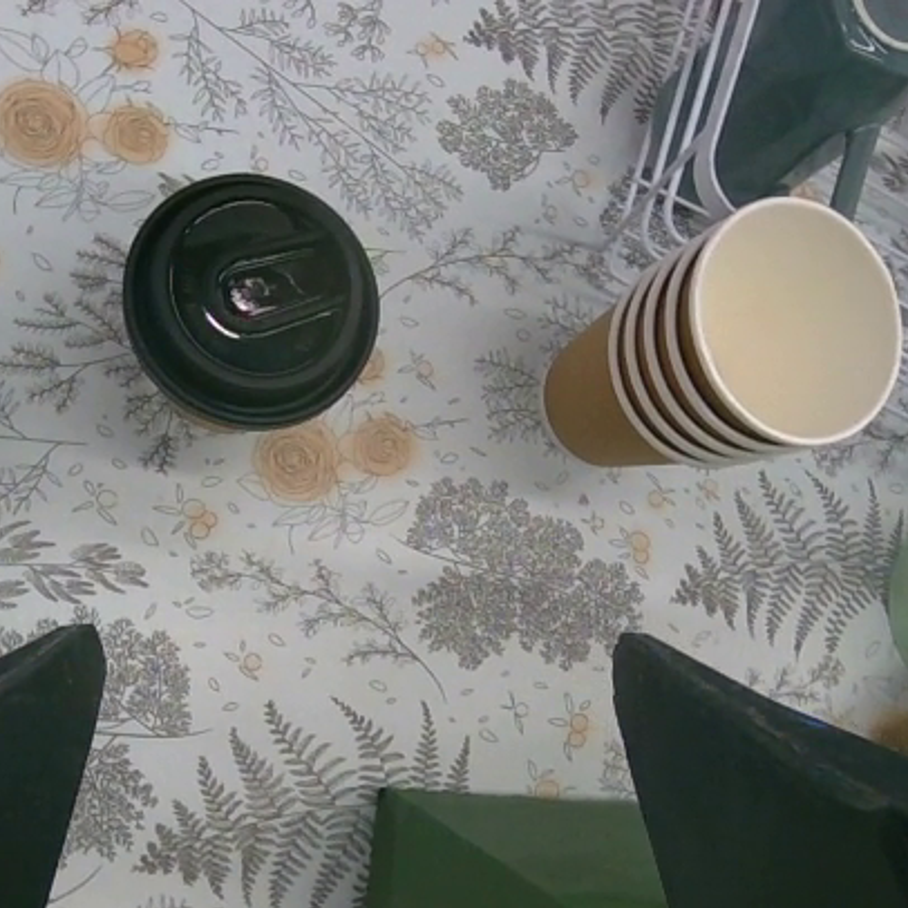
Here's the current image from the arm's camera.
fingertip approach offset of the lid near [249, 296] = 7 inches
the paper cup near [790, 300] side relative to gripper (left/right) = right
end effector to the paper cup near [790, 300] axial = 7 inches
